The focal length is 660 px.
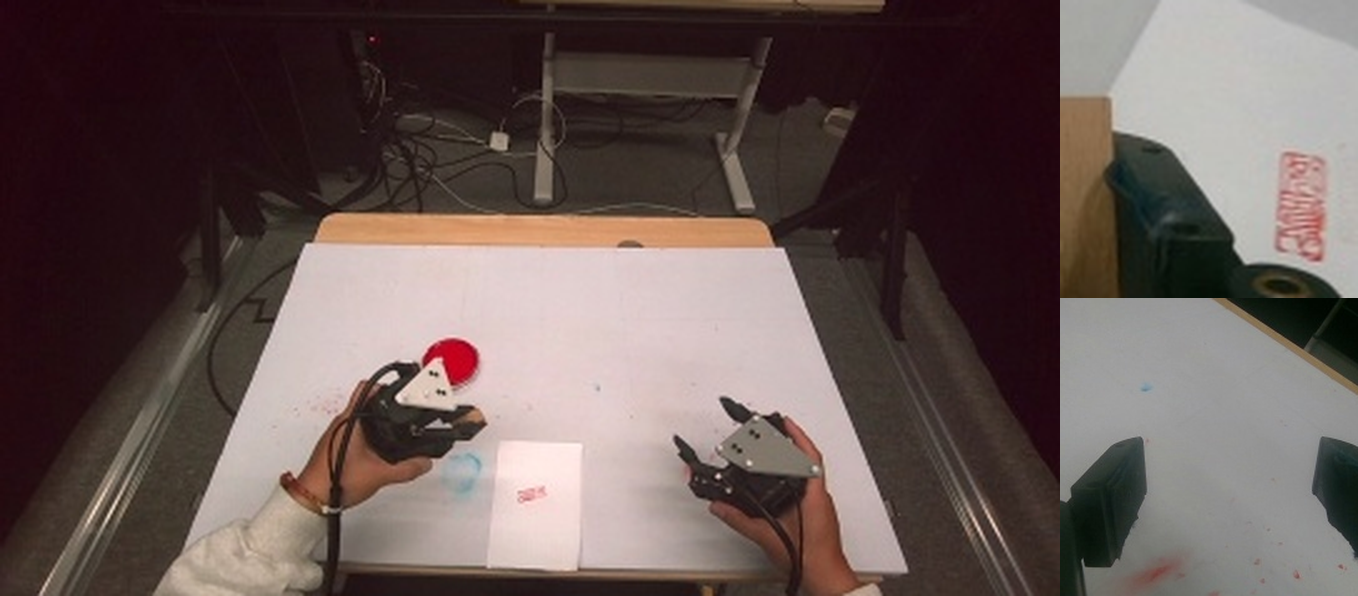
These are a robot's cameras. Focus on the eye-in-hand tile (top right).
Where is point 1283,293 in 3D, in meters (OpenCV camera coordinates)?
(0.009, 0.017, 0.083)

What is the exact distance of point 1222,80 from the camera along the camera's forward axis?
219mm

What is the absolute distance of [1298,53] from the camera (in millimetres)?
230

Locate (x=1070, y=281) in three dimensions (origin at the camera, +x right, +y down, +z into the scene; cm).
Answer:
(-2.1, 2.0, 9.8)

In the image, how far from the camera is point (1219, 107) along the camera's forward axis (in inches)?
8.44

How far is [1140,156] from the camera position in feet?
0.347

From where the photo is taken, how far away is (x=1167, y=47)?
22.1 cm

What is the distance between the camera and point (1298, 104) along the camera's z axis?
221mm

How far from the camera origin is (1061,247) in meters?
0.099

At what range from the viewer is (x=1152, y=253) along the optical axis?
0.085 m

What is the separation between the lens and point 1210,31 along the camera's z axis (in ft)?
0.744

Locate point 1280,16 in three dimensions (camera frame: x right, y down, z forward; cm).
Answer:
(2.1, -4.2, 23.6)
